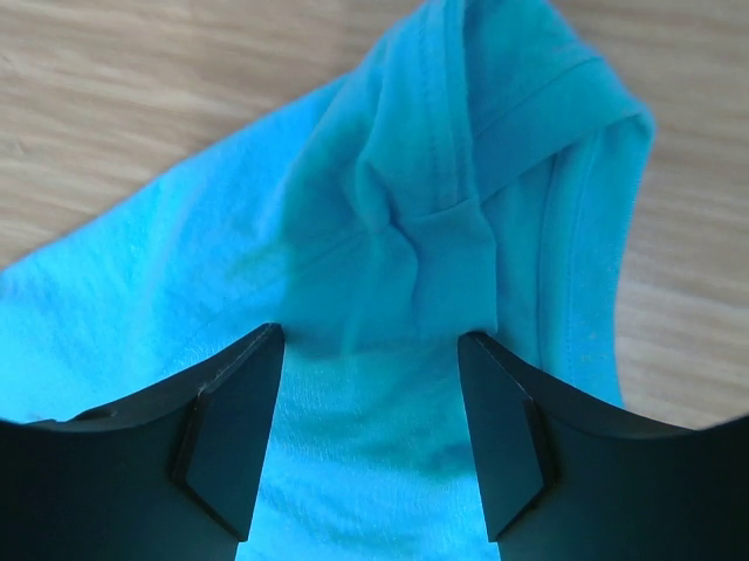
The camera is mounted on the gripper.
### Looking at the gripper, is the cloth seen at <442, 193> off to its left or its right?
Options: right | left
right

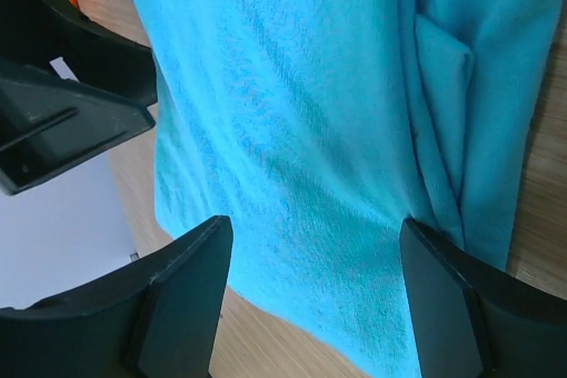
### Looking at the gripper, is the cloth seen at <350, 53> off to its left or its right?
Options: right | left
right

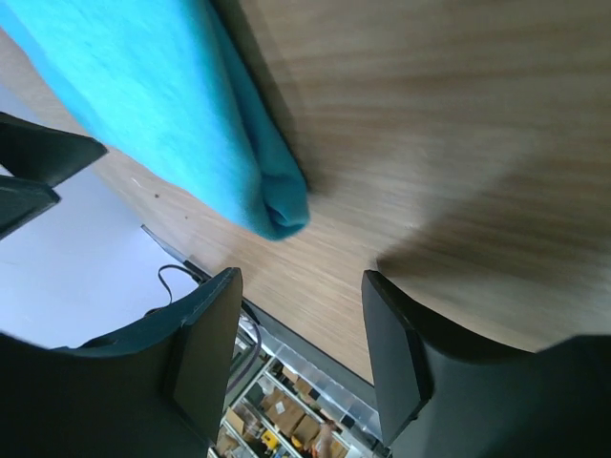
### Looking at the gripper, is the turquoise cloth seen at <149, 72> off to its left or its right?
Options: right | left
left

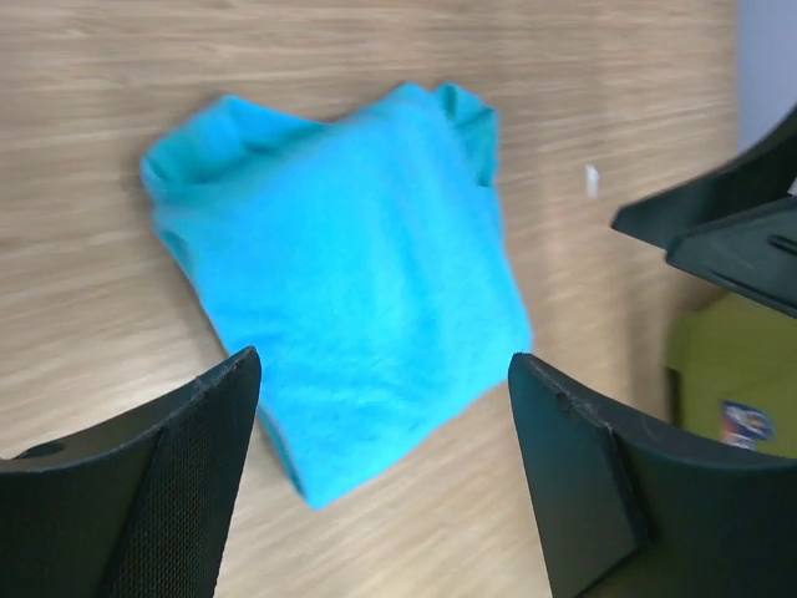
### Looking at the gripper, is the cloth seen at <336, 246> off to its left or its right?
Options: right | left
left

